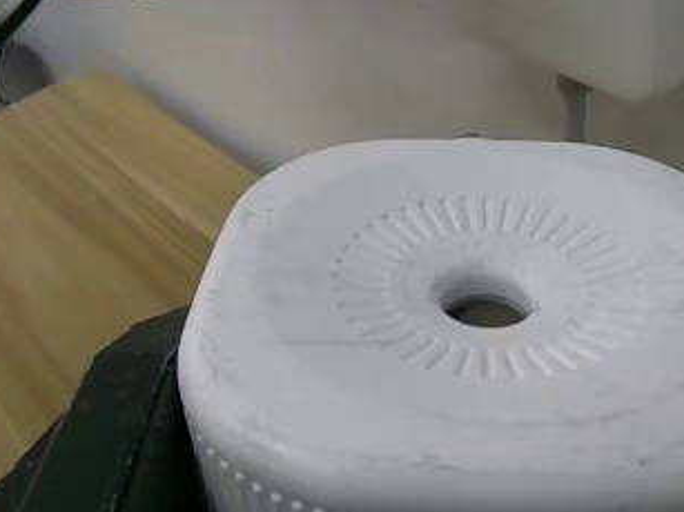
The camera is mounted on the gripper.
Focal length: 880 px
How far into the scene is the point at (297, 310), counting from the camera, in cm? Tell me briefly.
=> Looks like 7.9 cm.
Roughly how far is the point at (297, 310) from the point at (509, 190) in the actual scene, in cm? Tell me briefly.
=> Around 3.2 cm.
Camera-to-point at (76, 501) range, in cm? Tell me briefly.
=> About 6.4 cm.
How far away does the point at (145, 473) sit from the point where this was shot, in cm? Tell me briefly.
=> About 6.9 cm.
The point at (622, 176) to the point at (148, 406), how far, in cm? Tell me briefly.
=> Around 5.8 cm.
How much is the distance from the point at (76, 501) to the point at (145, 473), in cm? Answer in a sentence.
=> The distance is about 0.6 cm.
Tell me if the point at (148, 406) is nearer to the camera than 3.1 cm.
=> No
